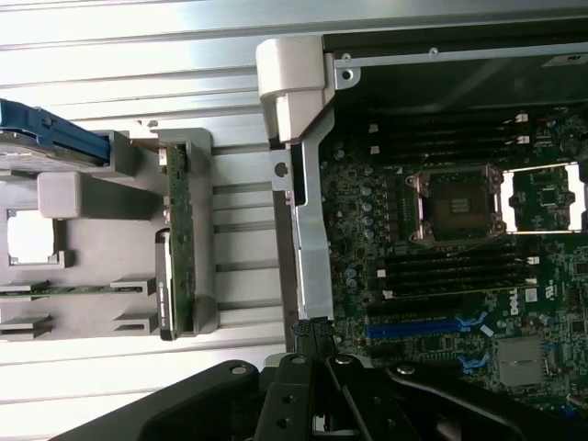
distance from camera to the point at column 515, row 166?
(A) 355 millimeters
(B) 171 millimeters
(A)
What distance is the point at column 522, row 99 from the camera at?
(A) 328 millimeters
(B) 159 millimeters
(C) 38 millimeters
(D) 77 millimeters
(A)
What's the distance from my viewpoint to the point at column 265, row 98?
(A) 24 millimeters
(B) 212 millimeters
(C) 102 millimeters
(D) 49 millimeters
(B)
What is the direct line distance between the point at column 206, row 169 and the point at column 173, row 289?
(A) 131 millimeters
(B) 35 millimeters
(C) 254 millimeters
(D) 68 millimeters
(A)
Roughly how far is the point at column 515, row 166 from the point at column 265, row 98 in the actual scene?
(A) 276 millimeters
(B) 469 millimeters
(A)
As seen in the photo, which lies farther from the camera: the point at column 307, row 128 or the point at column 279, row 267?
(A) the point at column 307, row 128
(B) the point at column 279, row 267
(B)
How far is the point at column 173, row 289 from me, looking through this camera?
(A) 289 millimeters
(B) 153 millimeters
(A)
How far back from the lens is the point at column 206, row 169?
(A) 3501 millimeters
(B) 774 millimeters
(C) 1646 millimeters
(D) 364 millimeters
(D)
